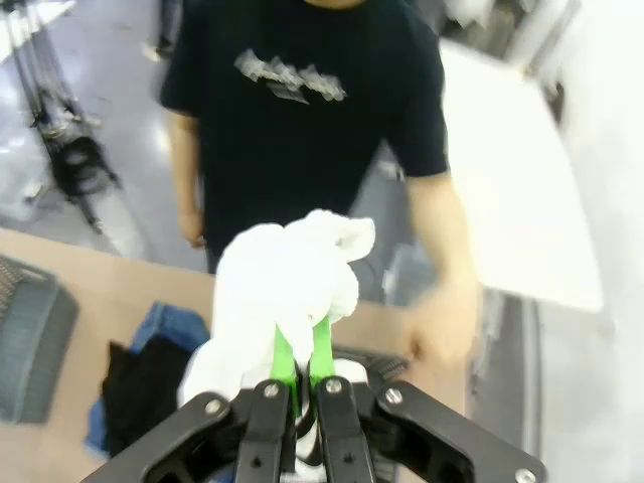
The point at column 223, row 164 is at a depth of 63.9 centimeters.
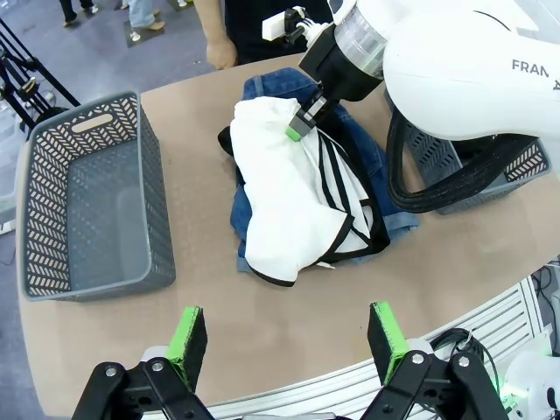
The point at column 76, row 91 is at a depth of 170.0 centimeters.
